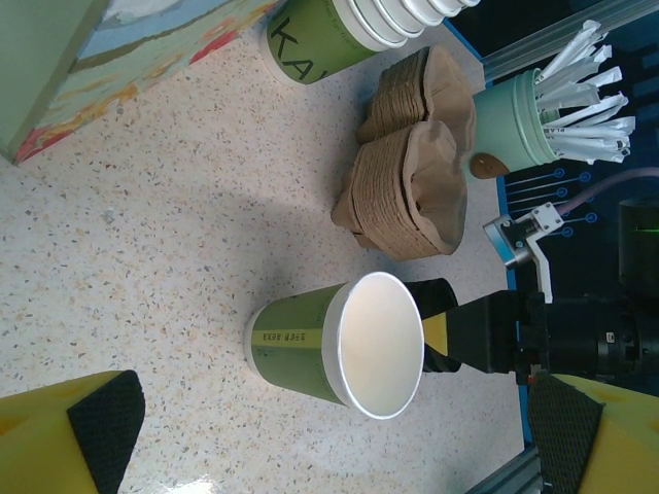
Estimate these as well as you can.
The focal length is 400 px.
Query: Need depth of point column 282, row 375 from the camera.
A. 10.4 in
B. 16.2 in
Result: A
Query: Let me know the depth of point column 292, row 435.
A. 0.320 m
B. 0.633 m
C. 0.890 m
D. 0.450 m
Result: A
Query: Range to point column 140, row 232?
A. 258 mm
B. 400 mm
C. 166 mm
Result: A
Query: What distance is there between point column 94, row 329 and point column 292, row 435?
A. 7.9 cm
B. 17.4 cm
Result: B
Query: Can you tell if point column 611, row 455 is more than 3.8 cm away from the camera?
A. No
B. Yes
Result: B
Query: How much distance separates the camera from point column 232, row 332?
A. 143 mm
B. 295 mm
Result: B
